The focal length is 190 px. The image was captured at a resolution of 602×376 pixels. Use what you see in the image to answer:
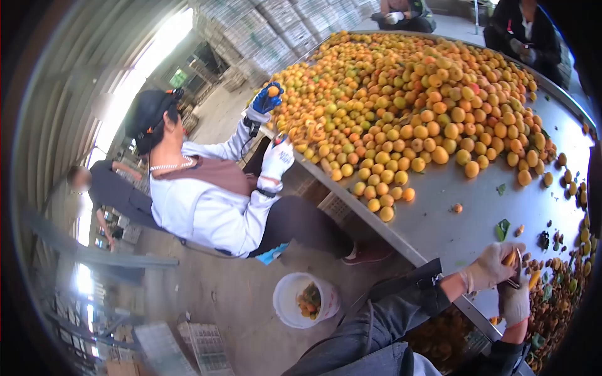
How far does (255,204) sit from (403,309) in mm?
489

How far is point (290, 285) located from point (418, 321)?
0.655 metres

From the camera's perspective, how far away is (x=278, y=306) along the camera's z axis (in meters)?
0.750

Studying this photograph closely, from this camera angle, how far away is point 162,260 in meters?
1.703

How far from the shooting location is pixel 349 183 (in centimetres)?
60.5

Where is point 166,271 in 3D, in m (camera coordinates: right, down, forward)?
(-1.712, 0.978, 1.669)

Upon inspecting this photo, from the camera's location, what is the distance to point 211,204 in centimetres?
49.9

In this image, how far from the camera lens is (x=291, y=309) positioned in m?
0.788

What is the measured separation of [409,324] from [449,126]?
0.531 meters

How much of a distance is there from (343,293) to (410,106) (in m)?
0.942

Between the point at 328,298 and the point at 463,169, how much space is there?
672mm

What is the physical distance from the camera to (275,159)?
59.6cm

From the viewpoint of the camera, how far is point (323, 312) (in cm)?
64.6

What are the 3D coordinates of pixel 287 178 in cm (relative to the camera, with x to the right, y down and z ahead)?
(-13.6, -6.8, 116.9)

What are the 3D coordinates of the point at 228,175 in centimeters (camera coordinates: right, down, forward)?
(-28.9, -5.2, 64.8)

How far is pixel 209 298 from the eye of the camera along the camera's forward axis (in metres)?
1.306

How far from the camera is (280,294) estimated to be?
78.0cm
